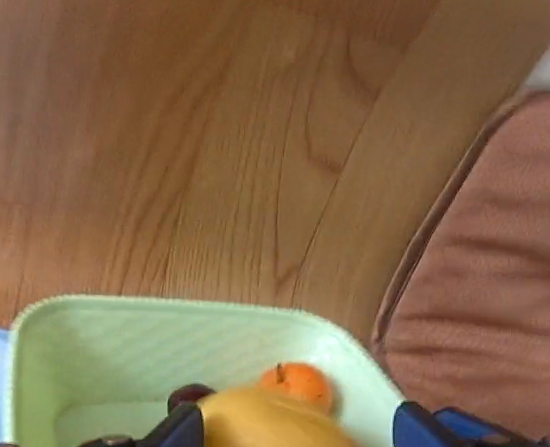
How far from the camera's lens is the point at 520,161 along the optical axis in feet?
1.08

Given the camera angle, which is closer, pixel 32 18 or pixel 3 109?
pixel 32 18

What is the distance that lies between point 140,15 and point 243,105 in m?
0.08

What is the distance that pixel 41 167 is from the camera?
0.27 meters

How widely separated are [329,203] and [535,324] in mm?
227

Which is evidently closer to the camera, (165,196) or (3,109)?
(3,109)

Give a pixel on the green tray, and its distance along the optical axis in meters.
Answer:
(34,364), 0.195 meters

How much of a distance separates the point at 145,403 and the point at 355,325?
182mm

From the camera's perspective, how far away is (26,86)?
0.24 meters

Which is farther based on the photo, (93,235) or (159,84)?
(93,235)

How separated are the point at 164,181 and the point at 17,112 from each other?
0.09 meters

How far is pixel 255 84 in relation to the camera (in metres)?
0.28

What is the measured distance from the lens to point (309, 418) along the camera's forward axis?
0.18m

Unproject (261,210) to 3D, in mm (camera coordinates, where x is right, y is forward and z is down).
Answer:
(-8, 326, -8)

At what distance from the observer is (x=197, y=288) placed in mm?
341

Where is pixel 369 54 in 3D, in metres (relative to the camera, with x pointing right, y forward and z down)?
(0.050, 0.276, -0.094)

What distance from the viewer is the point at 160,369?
0.25 metres

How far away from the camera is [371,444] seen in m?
0.24
